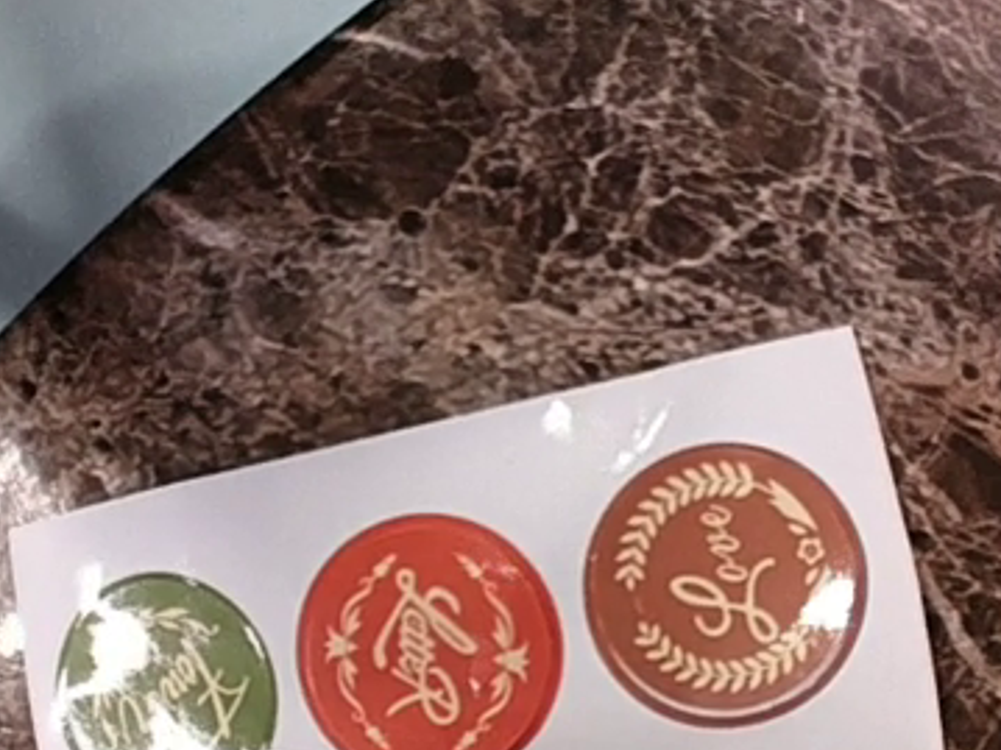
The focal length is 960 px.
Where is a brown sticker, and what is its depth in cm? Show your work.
Location: (723, 567)
Edges: (586, 584), (865, 584)
Size in pixels = 865 − 586 = 279 px
True size ≈ 3.3 cm
Depth = focal length × true size / size in pixels = 960 × 3.3 / 279 = 11.4 cm
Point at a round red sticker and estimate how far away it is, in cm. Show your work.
Location: (433, 656)
Edges: (299, 648), (561, 648)
Size in pixels = 561 − 299 = 262 px
True size ≈ 3.2 cm
Depth = focal length × true size / size in pixels = 960 × 3.2 / 262 = 11.7 cm
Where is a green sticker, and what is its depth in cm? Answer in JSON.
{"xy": [165, 676], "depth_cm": 11.6}
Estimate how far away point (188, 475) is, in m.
0.12
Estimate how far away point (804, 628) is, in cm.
10.6
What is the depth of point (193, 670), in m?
0.12
